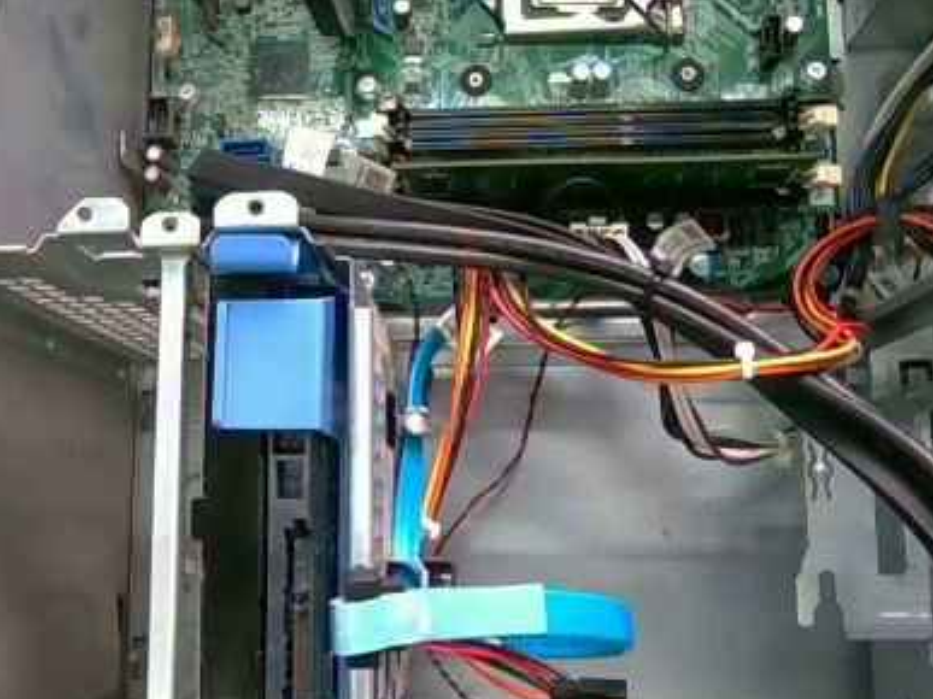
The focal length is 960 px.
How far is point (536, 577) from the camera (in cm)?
33.0
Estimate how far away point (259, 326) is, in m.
0.190
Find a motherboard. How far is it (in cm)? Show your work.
Position in the image: (548, 8)
Edge pixels: (155, 47), (828, 47)
Size in the image = 828 − 155 = 673 px
True size ≈ 24.1 cm
Depth = focal length × true size ÷ size in the image = 960 × 24.1 ÷ 673 = 34.4 cm
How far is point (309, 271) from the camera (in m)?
0.195
